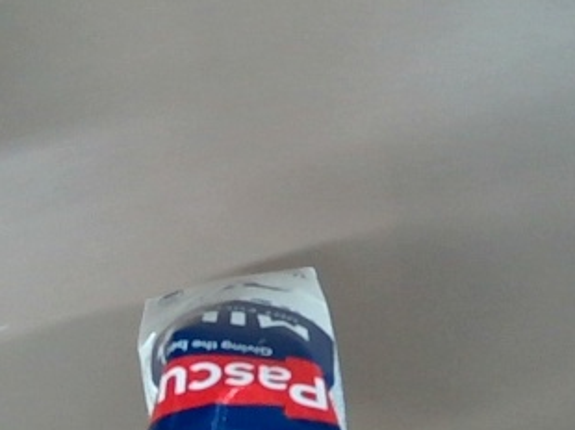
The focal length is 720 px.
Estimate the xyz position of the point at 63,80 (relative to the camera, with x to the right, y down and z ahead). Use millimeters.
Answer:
(-120, -71, 390)

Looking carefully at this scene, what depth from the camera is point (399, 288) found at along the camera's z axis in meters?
0.423

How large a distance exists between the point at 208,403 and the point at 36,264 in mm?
270

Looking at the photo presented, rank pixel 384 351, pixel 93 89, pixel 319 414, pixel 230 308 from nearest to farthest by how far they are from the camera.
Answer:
pixel 319 414 < pixel 230 308 < pixel 93 89 < pixel 384 351

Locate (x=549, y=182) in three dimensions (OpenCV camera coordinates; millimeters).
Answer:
(155, -18, 433)

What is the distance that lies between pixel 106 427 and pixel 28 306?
0.082 metres

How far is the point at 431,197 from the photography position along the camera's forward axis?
16.64 inches

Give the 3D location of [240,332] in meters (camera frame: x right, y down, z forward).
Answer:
(-0.012, 0.030, 0.178)

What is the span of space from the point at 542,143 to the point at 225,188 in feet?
0.616

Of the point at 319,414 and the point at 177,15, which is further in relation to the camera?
the point at 177,15

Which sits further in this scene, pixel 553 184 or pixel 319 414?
pixel 553 184

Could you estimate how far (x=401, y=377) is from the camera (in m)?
0.426

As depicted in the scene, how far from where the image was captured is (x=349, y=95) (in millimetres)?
413

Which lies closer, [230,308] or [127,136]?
[230,308]

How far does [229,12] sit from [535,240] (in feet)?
0.724

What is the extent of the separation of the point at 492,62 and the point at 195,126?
0.568 feet

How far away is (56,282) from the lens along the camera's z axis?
15.50 inches

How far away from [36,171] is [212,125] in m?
0.099

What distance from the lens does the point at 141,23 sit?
15.52 inches

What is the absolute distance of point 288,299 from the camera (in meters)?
0.206

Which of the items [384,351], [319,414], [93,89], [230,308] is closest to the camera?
[319,414]

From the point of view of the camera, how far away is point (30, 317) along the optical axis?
393 mm

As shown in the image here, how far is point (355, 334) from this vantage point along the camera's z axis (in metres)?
0.420
